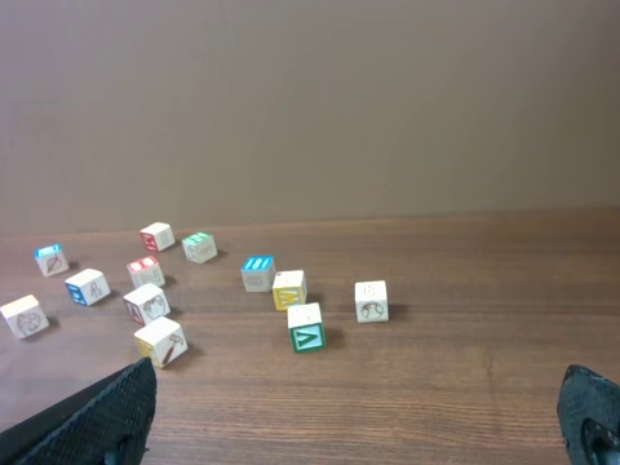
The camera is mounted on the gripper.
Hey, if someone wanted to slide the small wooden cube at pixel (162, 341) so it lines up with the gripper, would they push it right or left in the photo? Right
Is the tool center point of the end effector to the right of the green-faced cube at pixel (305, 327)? Yes
